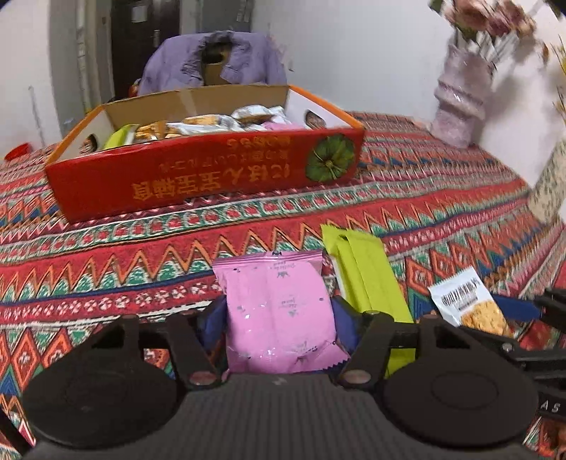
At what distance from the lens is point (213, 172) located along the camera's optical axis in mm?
234

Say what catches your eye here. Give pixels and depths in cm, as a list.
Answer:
- red cardboard box (209,173): 23.3 cm
- pink snack packet (278,311): 14.0 cm
- lime green snack bar (364,276): 17.3 cm

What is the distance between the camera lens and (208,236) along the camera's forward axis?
0.217 meters

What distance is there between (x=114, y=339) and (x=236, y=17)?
3.015m

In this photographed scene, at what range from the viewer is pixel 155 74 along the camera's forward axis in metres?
0.845

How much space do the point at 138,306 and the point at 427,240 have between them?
0.264 metres

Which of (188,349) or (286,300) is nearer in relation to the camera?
(188,349)

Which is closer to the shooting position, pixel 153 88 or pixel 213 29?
pixel 153 88

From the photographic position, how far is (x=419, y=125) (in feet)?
1.887

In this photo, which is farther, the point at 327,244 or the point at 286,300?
the point at 327,244

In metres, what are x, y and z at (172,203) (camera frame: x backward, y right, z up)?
(-0.242, -0.105, 0.032)

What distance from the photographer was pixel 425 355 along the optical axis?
0.065 m

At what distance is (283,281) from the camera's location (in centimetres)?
15.6

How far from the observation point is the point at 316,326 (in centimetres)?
13.5

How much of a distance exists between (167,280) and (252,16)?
2972 millimetres

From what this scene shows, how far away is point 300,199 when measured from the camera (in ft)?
0.881

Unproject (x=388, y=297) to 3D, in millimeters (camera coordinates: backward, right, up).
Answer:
(-160, 70, -40)

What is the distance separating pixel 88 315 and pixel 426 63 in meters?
0.981
